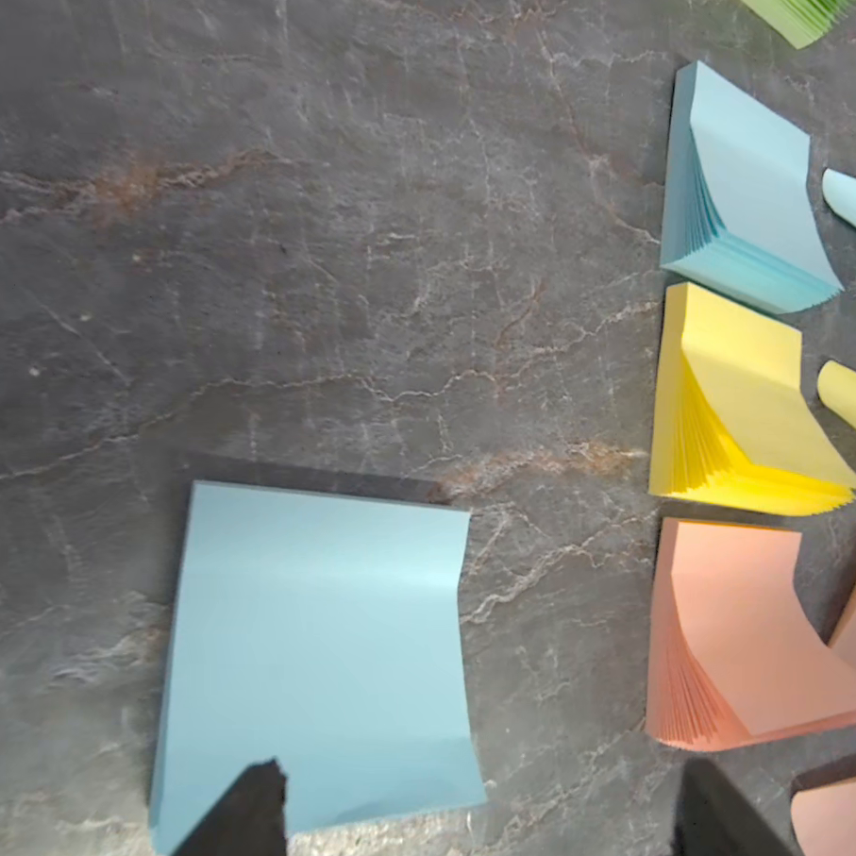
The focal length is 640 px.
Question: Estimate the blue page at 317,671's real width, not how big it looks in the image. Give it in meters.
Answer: ~0.077 metres

